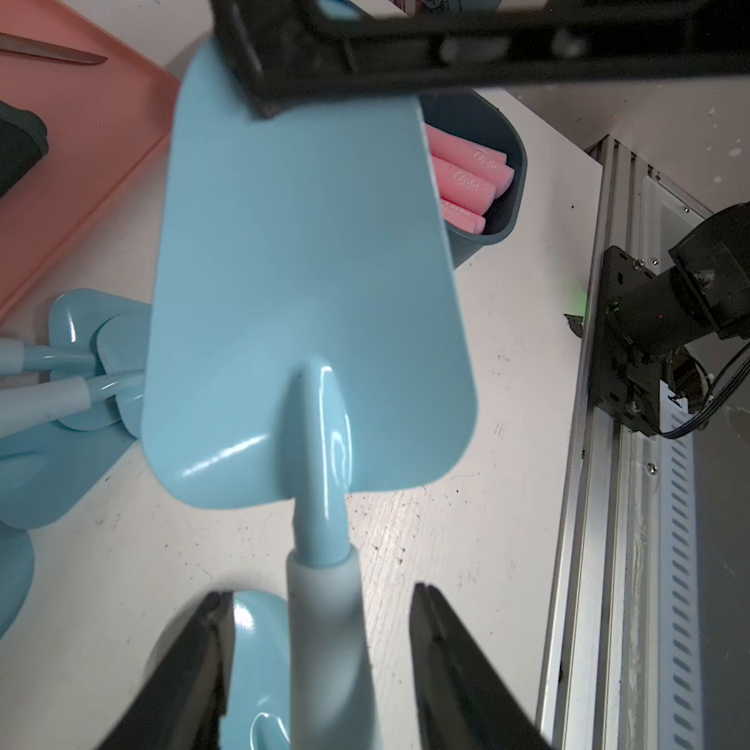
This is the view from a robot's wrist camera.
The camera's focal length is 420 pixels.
In a NumPy image array indexed as img[row, col] with row 0 at the top, is the row index of the pink-handled shovels @ (465, 175) larger than that of the held shovel @ (304, 291)? Return JSON.
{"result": "no"}
If the photo is flipped horizontally, on which side of the held shovel @ (304, 291) would the pink-handled shovels @ (465, 175) appear: left or right? Return JSON.
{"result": "left"}
To make the pink-handled shovels @ (465, 175) as far from the camera as the held shovel @ (304, 291), which way would the pink-handled shovels @ (465, 175) need to move, away from the camera or toward the camera? Return JSON.
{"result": "toward the camera"}
Adding atmospheric haze in post, where far objects fade toward gray, which of the held shovel @ (304, 291) or the pink-handled shovels @ (465, 175) would fade more toward gray? Return JSON.
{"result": "the pink-handled shovels"}
Discarding the one that sits lower in the picture, which of the pink-handled shovels @ (465, 175) or the held shovel @ (304, 291) is kept? Return JSON.
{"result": "the pink-handled shovels"}
If the grey-blue box @ (516, 200) were nudged toward the picture's centre line, which way would it travel, left or right? Return JSON.
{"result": "left"}
